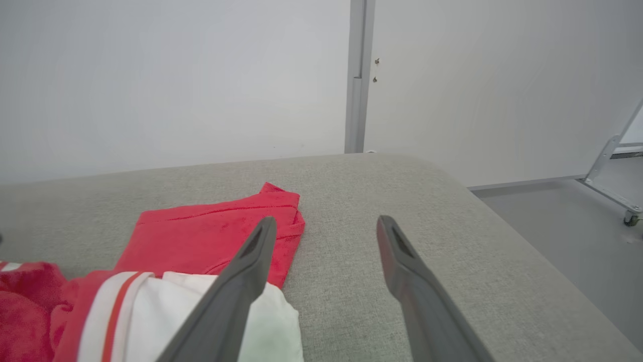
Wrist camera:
Q1. Which of the two, the jersey at column 210, row 232 or the spot at pixel column 499, row 21, is further from the camera?
A1. The spot at pixel column 499, row 21

Q2. Which object lies further away from the lens, the spot at pixel column 191, row 264 or the spot at pixel column 331, row 59?
A2. The spot at pixel column 331, row 59

Q3. The jersey at column 210, row 232 to the spot at pixel column 553, row 52, how far?
A3. About 879 mm

Q4. By what amount is the spot at pixel column 549, row 84 deeper than the spot at pixel column 306, row 284?
A4. About 453 mm

Q5. Estimate the distance from the camera to the spot at pixel column 348, row 219.
A5. About 260 mm

Q6. the depth at the spot at pixel column 553, row 52?
A6. About 605 mm

Q7. From the spot at pixel column 549, row 84, how far is the spot at pixel column 331, row 59?
A7. About 625 mm

Q8. Taking depth into account, what's the distance between the spot at pixel column 191, row 264 and the spot at pixel column 306, row 284?
A8. About 91 mm

